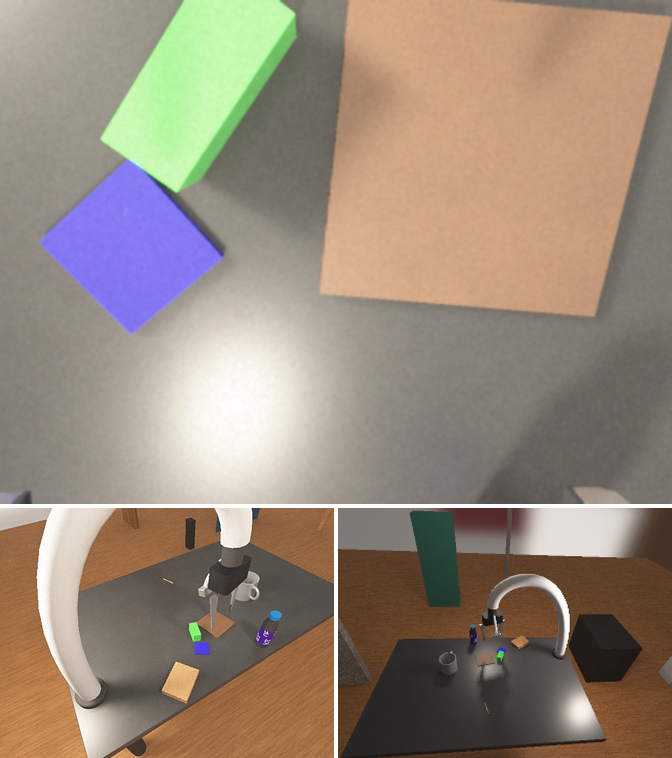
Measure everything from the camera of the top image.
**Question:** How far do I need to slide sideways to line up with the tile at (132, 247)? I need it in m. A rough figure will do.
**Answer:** Approximately 0.06 m left.

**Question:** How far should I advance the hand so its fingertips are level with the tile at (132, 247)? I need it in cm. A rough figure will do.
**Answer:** Approximately 10 cm.

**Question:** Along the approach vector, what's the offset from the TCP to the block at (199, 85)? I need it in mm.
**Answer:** I'd say 68 mm.

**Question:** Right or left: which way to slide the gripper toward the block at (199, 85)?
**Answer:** Left.

